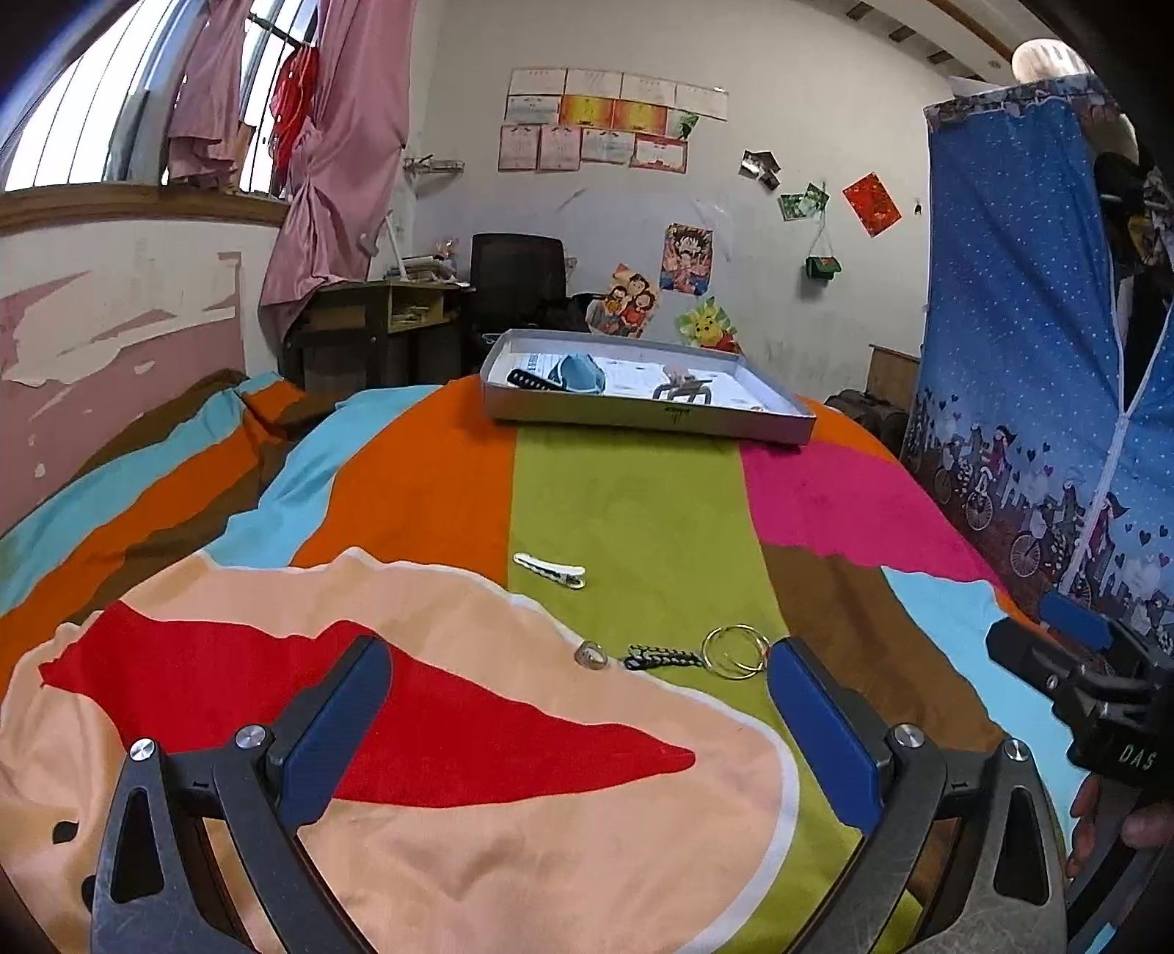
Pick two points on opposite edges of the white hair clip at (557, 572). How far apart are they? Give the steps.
Actual size ≈ 5.4 cm
Edges: (514, 562), (585, 579)
Size in pixels = √((585 - 514)² + (579 - 562)²) = 73 px
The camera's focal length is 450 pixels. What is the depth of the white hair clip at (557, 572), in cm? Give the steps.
Depth = focal length × actual size / size in pixels = 450 × 5.4 / 73 = 33.3 cm
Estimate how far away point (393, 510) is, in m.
0.339
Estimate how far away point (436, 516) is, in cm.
34.8
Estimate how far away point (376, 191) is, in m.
1.380
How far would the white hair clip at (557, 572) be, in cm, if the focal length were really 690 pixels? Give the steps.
Depth = focal length × actual size / size in pixels = 690 × 5.4 / 73 = 51.0 cm
